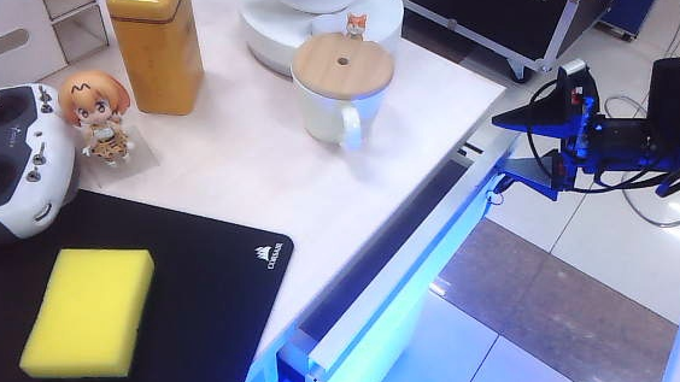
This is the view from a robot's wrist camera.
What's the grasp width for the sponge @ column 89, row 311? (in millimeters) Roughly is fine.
72 millimetres
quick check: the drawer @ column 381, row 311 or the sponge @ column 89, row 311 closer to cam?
the sponge
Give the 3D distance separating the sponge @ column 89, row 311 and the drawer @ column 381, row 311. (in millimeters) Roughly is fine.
239 millimetres
